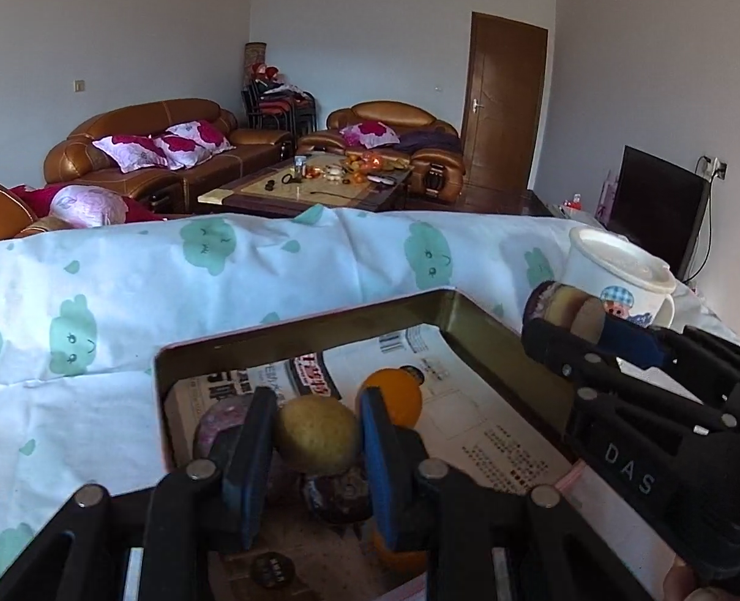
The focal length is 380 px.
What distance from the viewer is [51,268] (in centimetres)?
20.6

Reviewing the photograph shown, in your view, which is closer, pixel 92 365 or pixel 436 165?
pixel 92 365

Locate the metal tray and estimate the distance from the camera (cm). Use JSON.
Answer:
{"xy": [303, 336], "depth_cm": 21.7}

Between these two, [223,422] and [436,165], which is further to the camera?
[436,165]

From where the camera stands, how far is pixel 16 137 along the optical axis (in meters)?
1.364

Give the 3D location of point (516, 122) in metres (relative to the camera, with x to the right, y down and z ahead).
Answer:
(1.752, -2.023, 3.757)

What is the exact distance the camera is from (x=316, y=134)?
3.328m

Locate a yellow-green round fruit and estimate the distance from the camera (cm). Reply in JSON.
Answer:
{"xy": [319, 435], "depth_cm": 9.9}

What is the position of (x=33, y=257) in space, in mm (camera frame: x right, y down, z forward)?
(-260, -36, 203)

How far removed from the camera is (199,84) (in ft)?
9.836

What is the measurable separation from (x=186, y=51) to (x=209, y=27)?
471 mm

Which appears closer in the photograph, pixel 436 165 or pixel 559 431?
pixel 559 431

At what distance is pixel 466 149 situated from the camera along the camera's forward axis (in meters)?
3.994

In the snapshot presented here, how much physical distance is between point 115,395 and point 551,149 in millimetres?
4335

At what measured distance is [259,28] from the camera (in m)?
3.501

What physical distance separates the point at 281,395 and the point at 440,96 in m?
4.308

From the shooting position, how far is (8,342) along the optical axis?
0.181 m

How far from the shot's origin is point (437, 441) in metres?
0.197

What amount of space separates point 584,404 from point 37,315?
323mm
